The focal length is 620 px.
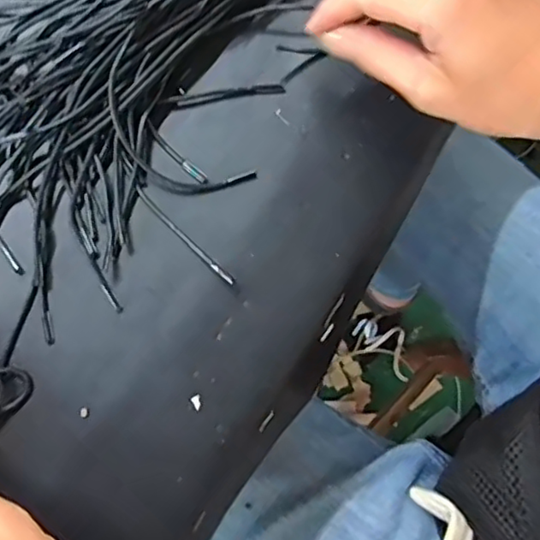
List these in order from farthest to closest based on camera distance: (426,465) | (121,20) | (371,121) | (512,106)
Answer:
(426,465) > (371,121) > (121,20) > (512,106)

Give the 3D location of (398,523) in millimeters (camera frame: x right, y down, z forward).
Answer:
(77, 155, 396)

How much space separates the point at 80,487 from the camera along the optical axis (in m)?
0.282

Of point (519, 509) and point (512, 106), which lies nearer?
point (512, 106)

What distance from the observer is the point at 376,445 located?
1.418 ft

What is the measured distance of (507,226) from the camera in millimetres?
431

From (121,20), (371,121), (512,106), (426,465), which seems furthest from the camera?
(426,465)

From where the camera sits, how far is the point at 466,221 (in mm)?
438

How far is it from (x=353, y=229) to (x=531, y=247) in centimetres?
17.4

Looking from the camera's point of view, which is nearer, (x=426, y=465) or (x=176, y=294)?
(x=176, y=294)

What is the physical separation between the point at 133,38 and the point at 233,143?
0.235 ft

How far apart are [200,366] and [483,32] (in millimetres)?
187

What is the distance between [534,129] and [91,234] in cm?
20.4

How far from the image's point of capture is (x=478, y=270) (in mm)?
444

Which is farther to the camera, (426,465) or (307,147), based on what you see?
(426,465)

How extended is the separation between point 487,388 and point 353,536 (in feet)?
0.505

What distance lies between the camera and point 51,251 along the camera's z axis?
0.299m

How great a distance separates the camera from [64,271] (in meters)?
0.297

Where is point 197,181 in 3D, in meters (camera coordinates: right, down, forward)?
(-0.038, -0.046, 0.310)

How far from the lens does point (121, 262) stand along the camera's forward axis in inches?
11.89

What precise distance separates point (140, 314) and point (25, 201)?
0.083m

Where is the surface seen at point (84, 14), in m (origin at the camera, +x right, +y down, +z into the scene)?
(-0.093, -0.127, 0.293)

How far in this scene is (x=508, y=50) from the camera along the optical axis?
0.238m
